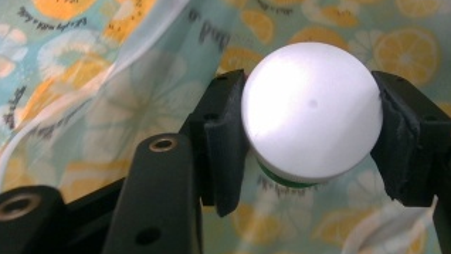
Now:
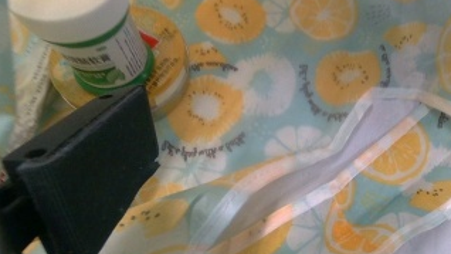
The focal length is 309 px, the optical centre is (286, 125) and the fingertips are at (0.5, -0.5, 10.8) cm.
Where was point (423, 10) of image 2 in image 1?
out of view
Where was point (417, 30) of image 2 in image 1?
out of view
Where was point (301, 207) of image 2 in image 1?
[379, 252]
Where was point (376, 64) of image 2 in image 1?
out of view
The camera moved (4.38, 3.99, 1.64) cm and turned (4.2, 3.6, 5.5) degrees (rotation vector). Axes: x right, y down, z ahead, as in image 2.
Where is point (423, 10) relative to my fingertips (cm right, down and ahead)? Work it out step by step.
Same point in image 1: out of view, so can't triangulate
Depth ≈ 19.8 cm
Right of the camera = (x - centre x) · depth / focal length = (423 - 286) · 19.8 / 309 = 8.8 cm
Down from the camera = (y - centre y) · depth / focal length = (10 - 125) · 19.8 / 309 = -7.4 cm
From the fingertips = (right, down, depth) - fingertips = (8.8, -7.4, 19.8) - (0.5, -0.5, 10.8) = (8.3, -6.9, 9.0) cm
Would the fingertips close on that exact spot? no
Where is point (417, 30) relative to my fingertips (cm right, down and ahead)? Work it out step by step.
Same point in image 1: out of view, so can't triangulate
Depth ≈ 20.2 cm
Right of the camera = (x - centre x) · depth / focal length = (417 - 286) · 20.2 / 309 = 8.6 cm
Down from the camera = (y - centre y) · depth / focal length = (30 - 125) · 20.2 / 309 = -6.2 cm
From the fingertips = (right, down, depth) - fingertips = (8.6, -6.2, 20.2) - (0.5, -0.5, 10.8) = (8.1, -5.7, 9.4) cm
Would the fingertips close on that exact spot? no
